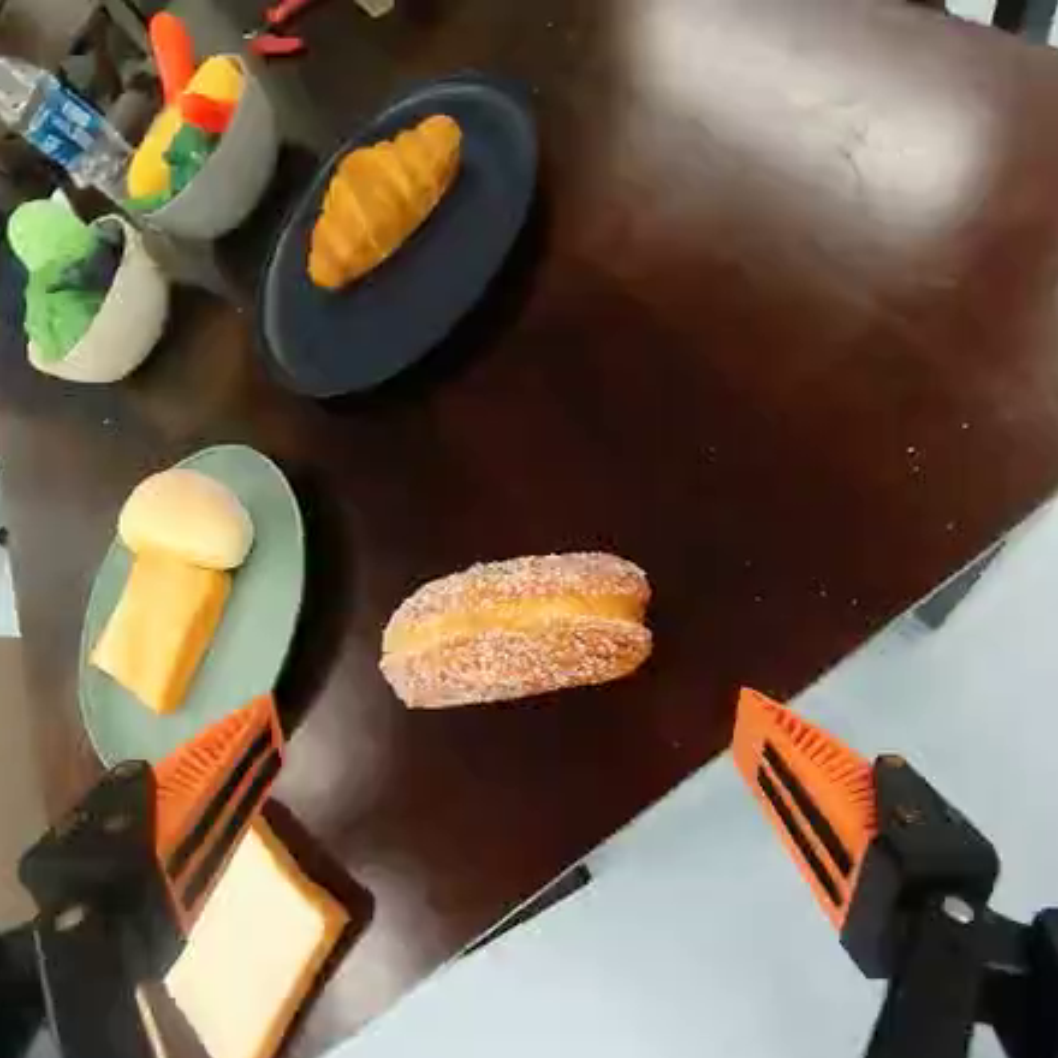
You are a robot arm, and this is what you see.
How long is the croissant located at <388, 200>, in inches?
Approx. 5 in
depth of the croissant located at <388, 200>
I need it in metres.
Approx. 0.38 m
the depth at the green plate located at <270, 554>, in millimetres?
Approx. 393 mm
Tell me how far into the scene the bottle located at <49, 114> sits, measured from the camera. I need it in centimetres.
Approx. 51 cm
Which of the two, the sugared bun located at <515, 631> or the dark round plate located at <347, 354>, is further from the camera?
The dark round plate
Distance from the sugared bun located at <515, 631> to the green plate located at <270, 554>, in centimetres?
Approx. 24 cm
